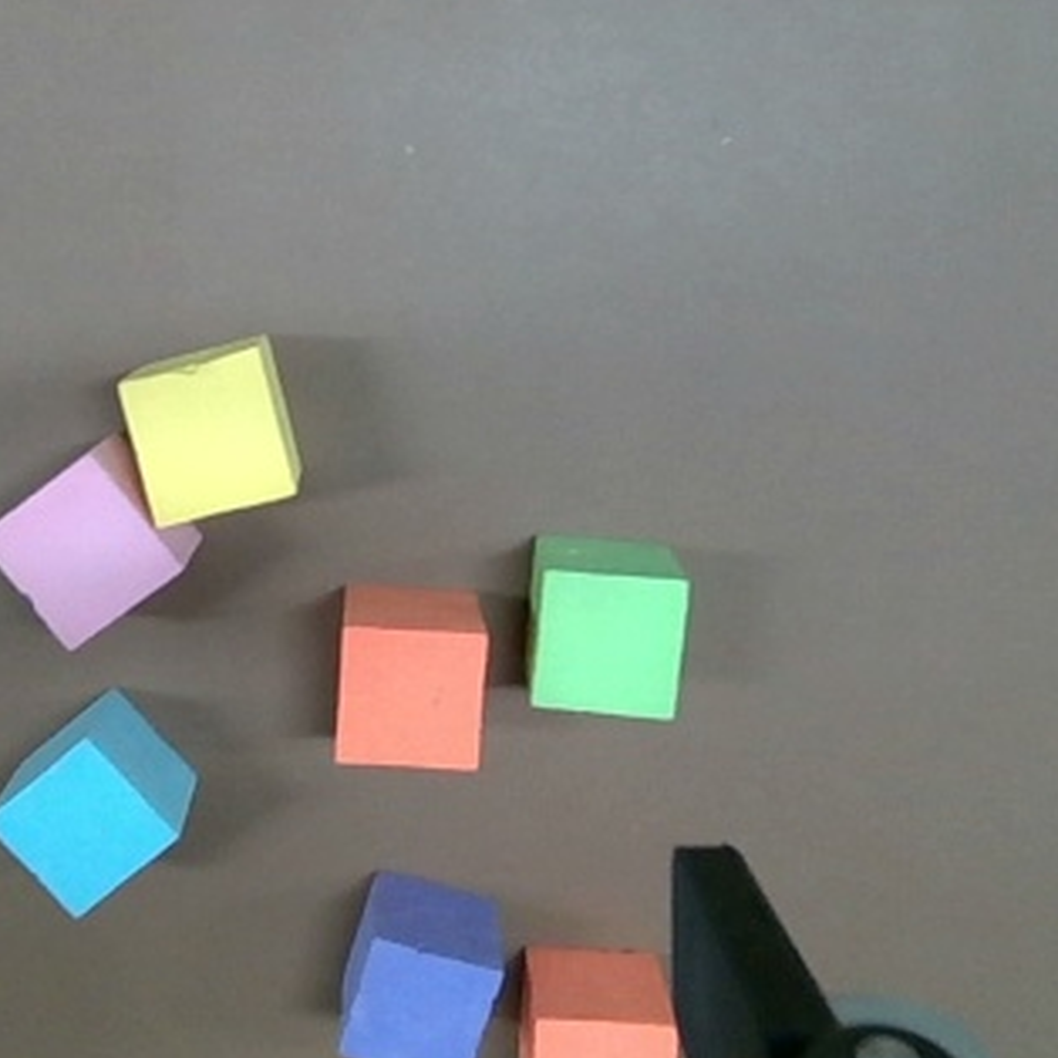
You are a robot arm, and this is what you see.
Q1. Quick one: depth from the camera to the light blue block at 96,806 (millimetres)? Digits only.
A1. 542

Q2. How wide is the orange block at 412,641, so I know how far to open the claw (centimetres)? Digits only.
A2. 5.8

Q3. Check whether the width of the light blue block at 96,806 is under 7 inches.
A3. Yep.

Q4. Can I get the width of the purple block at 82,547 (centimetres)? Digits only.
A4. 6.2

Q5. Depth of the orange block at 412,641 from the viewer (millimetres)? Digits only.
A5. 535

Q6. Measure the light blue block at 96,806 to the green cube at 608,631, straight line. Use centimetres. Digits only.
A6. 22.5

